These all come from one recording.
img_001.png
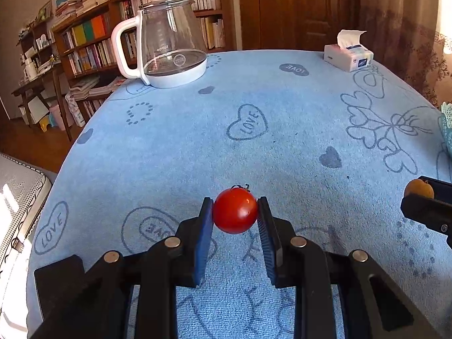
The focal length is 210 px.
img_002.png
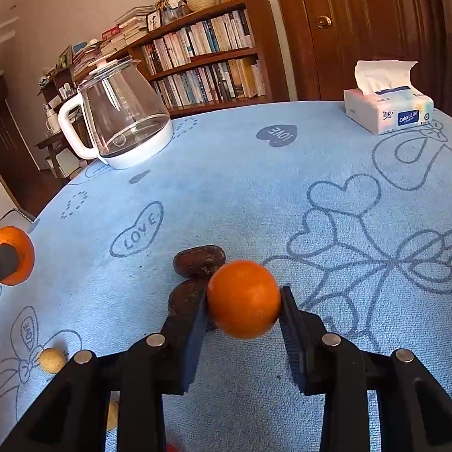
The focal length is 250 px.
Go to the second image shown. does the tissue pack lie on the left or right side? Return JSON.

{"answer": "right"}

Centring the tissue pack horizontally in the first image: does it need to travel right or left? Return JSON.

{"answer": "left"}

